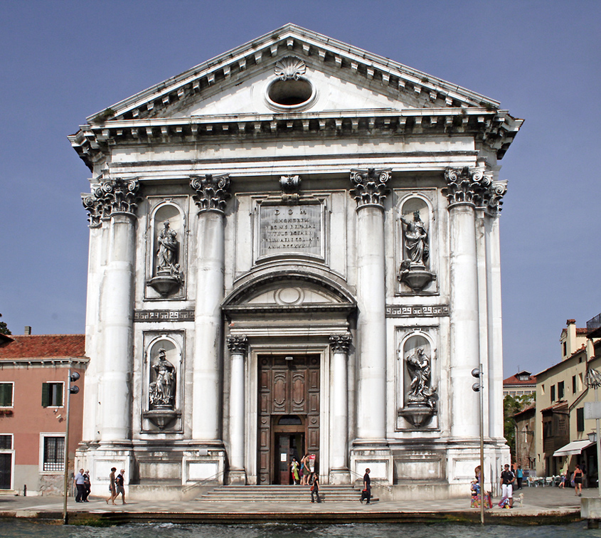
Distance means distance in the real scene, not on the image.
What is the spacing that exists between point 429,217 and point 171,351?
11949mm

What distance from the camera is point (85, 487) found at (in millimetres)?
32500

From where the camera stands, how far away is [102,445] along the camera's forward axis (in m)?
34.3

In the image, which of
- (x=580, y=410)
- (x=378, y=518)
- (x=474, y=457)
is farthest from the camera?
(x=580, y=410)

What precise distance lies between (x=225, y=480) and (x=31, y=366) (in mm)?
13973

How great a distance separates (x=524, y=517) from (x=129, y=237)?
19123 mm

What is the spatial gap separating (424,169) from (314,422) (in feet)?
36.8

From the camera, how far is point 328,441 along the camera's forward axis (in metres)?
34.0

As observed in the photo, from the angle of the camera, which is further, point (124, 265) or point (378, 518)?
point (124, 265)

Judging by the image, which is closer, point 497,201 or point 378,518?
point 378,518

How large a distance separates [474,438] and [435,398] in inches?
85.8

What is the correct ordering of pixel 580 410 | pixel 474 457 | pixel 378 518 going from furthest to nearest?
pixel 580 410, pixel 474 457, pixel 378 518

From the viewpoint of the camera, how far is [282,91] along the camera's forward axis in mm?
37406

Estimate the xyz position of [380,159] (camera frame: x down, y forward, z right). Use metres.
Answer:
(-4.52, 35.59, 3.28)

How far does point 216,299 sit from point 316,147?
24.8ft

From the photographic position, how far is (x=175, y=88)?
119 ft

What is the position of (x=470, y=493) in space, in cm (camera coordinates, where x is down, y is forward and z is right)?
(837, 3225, 634)

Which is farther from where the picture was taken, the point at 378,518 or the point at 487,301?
the point at 487,301

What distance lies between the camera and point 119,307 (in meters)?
35.4

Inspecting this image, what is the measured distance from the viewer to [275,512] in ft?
90.2

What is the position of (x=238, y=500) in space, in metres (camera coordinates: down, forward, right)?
(8.39, 31.34, -2.24)

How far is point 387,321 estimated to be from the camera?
34719mm

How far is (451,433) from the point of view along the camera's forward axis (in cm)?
3341
